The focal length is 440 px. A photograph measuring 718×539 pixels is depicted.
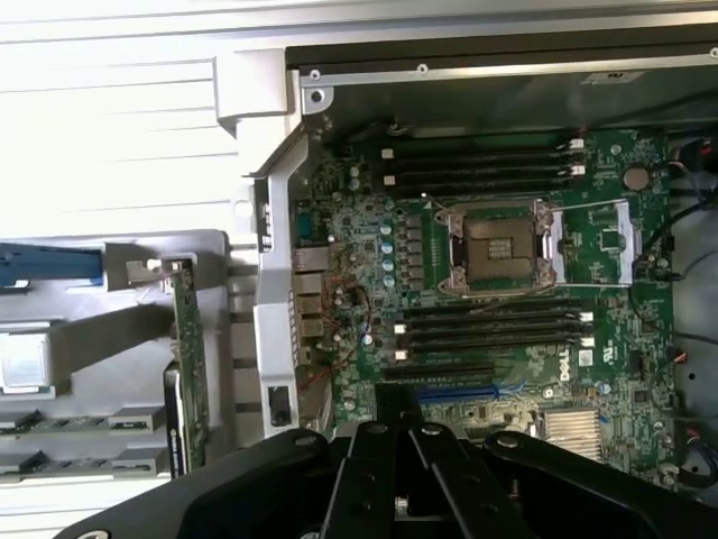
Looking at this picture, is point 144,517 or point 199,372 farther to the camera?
point 199,372

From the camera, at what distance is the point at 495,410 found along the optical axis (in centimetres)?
36.6

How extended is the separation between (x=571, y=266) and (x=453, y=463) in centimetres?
31.4

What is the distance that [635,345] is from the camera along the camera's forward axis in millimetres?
364

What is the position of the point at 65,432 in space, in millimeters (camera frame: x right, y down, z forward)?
(-234, 127, 349)

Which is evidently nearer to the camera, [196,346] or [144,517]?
[144,517]

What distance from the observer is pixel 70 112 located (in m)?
0.369

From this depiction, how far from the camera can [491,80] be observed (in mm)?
216

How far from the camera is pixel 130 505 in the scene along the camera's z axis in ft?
0.255

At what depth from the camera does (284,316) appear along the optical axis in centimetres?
20.8

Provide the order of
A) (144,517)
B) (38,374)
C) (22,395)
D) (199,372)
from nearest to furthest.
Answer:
(144,517) < (38,374) < (199,372) < (22,395)

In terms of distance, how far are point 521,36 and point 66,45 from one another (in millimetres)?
369

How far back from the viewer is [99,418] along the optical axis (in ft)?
1.199

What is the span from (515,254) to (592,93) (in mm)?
128

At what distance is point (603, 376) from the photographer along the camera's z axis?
0.365 meters

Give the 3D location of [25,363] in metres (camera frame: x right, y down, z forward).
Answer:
(-0.177, 0.047, 0.232)

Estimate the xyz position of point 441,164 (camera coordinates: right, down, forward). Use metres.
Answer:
(0.067, -0.089, 0.355)

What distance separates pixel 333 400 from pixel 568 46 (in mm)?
290

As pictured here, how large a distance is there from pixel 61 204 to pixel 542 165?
40.3 centimetres

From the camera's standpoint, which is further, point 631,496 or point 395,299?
point 395,299

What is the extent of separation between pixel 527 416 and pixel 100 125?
1.425 ft

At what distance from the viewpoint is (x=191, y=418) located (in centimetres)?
30.9

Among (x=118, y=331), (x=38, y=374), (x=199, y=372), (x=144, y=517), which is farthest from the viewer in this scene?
(x=199, y=372)
